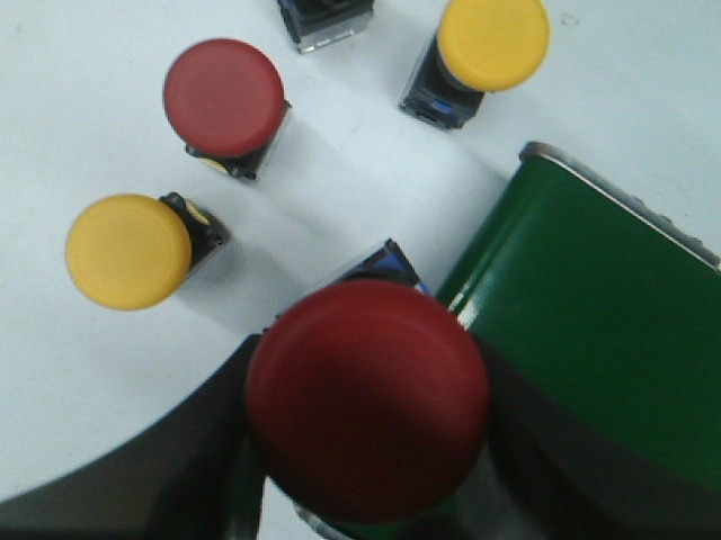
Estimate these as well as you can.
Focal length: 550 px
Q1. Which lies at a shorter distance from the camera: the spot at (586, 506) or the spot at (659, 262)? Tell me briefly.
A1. That would be the spot at (586, 506).

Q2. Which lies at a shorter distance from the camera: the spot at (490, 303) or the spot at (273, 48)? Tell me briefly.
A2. That would be the spot at (490, 303).

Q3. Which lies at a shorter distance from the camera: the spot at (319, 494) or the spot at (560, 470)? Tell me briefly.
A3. That would be the spot at (560, 470).

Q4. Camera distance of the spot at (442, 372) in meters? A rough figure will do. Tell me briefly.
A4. 0.09 m.

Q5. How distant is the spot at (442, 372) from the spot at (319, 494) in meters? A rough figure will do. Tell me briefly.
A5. approx 0.03 m

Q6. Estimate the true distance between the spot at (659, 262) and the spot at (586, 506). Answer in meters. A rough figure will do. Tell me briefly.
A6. Estimated: 0.16 m.

